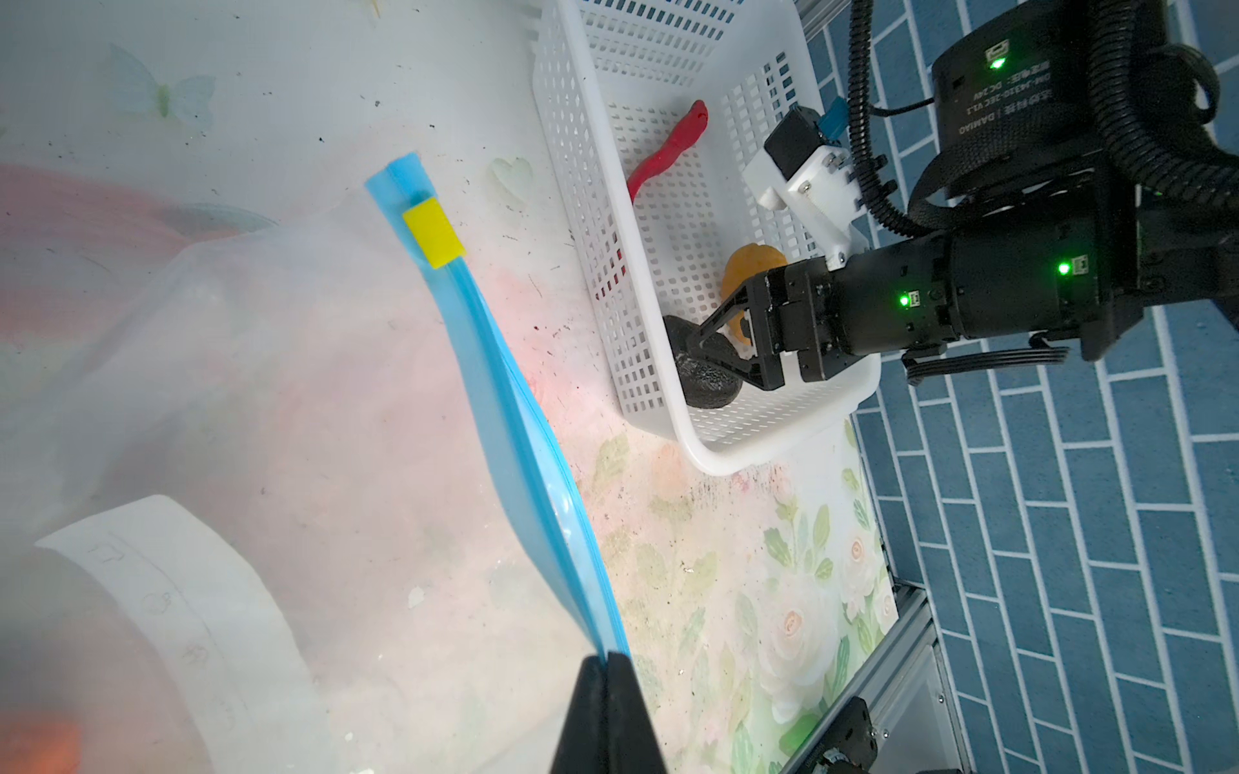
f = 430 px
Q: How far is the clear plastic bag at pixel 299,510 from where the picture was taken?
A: About 24.2 cm
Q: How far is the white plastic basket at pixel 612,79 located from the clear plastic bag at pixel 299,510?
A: About 39.5 cm
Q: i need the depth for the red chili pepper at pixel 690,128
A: About 39.9 cm
